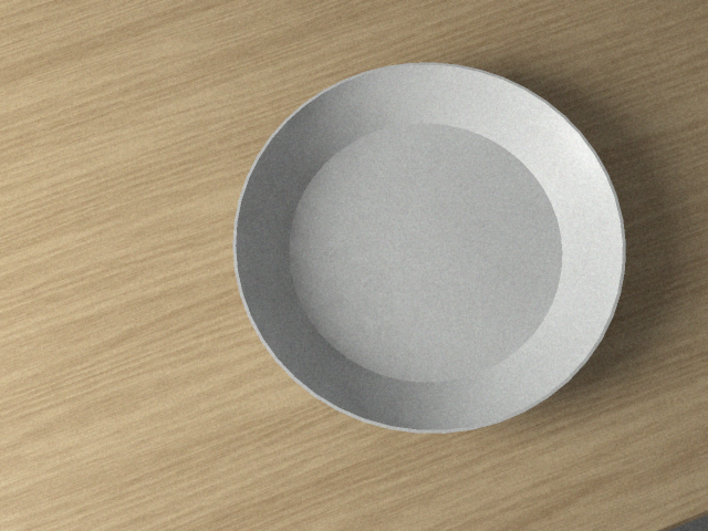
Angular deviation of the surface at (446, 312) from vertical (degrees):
90 degrees
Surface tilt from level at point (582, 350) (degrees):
46 degrees
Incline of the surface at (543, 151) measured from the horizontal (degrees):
37 degrees
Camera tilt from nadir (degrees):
17 degrees
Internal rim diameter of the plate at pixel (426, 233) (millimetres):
179 mm
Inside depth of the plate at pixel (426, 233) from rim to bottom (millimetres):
19 mm
